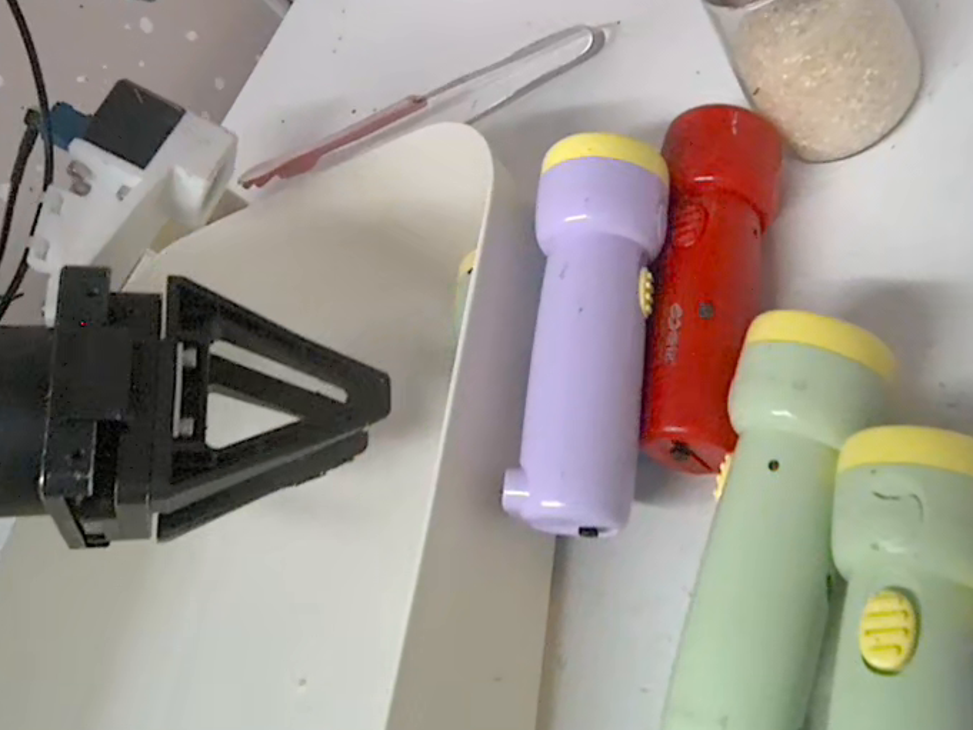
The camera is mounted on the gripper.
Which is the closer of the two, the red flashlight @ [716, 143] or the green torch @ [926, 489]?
The green torch.
